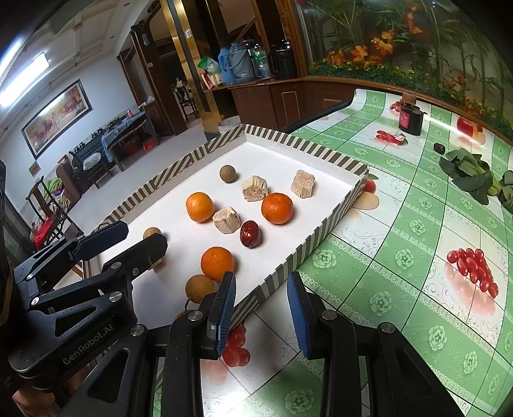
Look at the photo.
(1) depth of the green fruit-print tablecloth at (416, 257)
(Unit: centimetres) Digits only.
Solution: 14.7
(2) Planning a pinch grasp on the red jujube: how wide is it (centimetres)? Digits only.
Solution: 1.9
(3) Looking at this photo, what's the depth of the red jujube (centimetres)? Digits only.
Solution: 18.5
